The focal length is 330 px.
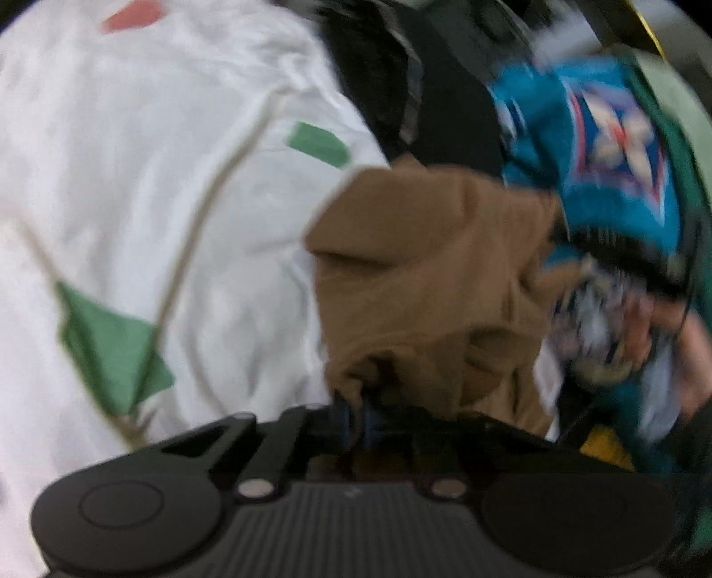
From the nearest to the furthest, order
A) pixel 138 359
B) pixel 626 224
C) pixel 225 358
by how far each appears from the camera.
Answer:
pixel 138 359 → pixel 225 358 → pixel 626 224

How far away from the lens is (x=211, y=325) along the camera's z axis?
0.152 m

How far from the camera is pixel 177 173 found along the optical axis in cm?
15.9

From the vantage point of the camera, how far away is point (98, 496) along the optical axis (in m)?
0.047

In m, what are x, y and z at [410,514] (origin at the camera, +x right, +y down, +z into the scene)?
(0.011, 0.035, 0.053)

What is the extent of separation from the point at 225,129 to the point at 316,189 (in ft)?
0.264

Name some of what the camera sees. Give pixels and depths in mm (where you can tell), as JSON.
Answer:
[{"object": "brown garment", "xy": [427, 267]}, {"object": "white sheet", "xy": [156, 178], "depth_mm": 150}]

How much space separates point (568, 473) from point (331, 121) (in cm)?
31.6

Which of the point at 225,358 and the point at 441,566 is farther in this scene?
the point at 225,358

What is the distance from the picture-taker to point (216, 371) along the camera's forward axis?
147 millimetres

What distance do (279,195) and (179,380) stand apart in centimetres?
13.4

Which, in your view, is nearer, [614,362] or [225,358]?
[225,358]

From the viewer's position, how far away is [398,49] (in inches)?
9.78

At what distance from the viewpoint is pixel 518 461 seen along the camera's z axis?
0.219 feet

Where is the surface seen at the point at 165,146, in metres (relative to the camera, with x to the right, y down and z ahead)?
(-0.110, -0.104, 0.158)

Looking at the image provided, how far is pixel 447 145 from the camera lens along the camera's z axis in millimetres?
306

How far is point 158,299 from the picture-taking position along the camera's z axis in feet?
0.446

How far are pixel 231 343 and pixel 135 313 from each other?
50 millimetres
